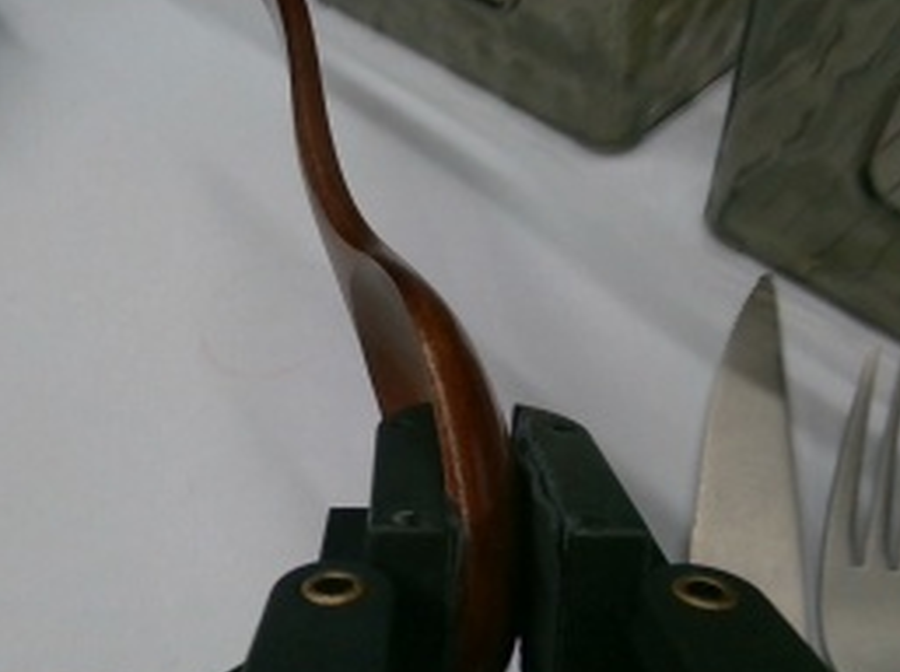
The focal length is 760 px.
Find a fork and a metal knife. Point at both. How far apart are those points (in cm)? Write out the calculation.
Fork: pixel (891, 554), depth ≈ 14.0 cm
Metal knife: pixel (747, 533), depth ≈ 14.7 cm
Gap in the image plane ≈ 2.3 cm
Depth gap = 14.7 - 14.0 = 0.7 cm
Distance = √(gap in the image plane² + depth gap²) = √(2.3² + 0.7²) = 2.4 cm
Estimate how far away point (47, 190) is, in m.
0.25
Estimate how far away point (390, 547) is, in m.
0.07
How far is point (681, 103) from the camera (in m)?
0.21
